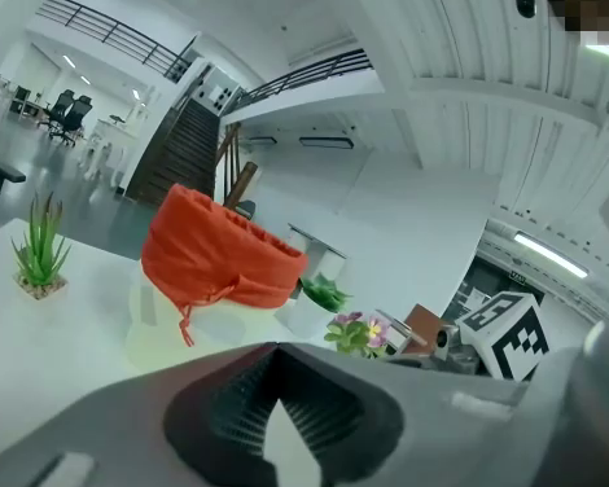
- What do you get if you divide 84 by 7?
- Dividing 84 by 7 gives 12.
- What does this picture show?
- A gripper points toward a white table holding an orange-red fabric pouch, several small plants and a box with black-and-white markers, with a staircase and railings behind.
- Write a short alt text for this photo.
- A tilted wrist-camera view shows an orange drawstring pouch and small plants on a white table in a large white room.
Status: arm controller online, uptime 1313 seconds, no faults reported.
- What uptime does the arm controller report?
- 1313 seconds
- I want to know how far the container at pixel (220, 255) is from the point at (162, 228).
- 2.4 inches
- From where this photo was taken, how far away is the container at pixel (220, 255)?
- 5.5 inches
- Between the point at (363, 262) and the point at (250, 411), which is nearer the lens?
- the point at (250, 411)
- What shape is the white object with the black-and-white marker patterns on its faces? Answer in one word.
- Cube
